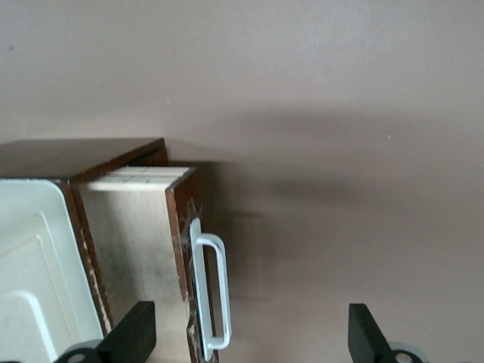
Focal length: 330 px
the handle at x=200, y=239 width estimate ... 4.0 cm
the handle at x=200, y=239 observed depth ... 38.9 cm
